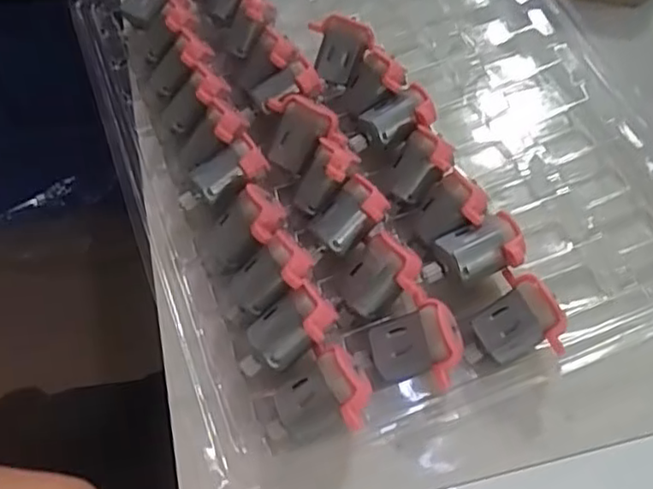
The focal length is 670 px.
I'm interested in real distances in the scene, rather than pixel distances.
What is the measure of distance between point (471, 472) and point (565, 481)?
0.03 m

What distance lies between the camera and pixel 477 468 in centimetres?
21.2

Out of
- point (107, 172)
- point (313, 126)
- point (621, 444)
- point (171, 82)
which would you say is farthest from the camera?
point (107, 172)

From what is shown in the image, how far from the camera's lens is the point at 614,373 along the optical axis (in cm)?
22.5

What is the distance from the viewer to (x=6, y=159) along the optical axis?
91.2 cm

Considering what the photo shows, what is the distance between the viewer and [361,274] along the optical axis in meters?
0.23

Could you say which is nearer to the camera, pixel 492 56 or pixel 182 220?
pixel 182 220

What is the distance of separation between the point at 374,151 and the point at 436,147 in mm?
30

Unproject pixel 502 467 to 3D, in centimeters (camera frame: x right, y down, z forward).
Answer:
(5.6, 7.1, 21.3)

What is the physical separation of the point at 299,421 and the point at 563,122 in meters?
0.17

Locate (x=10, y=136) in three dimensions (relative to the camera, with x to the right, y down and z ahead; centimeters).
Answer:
(-41.3, -14.2, 87.1)

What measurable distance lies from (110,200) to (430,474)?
3.182ft

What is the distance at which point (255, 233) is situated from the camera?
22.9 centimetres

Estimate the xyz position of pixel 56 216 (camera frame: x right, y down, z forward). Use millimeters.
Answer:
(-464, -48, 1142)

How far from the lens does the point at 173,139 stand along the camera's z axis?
0.897 ft

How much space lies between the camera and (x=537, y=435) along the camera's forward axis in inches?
8.54

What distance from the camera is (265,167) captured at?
0.25 m

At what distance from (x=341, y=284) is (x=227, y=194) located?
5.5 cm

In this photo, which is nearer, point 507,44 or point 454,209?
point 454,209

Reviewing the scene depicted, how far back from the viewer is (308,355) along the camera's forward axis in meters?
0.21

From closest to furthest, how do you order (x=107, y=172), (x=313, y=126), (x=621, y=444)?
(x=621, y=444) → (x=313, y=126) → (x=107, y=172)

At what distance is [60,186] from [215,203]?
89.4 cm

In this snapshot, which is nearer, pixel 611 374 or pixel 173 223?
pixel 611 374
